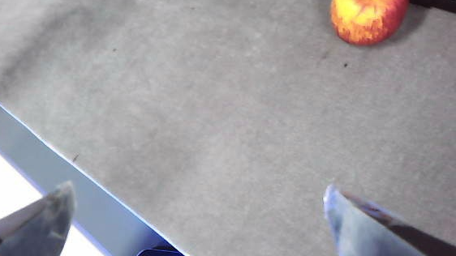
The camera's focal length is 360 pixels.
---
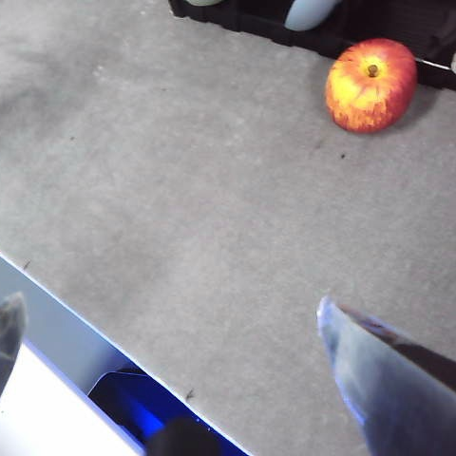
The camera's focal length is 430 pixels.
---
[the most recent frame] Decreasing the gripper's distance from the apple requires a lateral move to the right.
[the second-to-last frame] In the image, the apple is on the right.
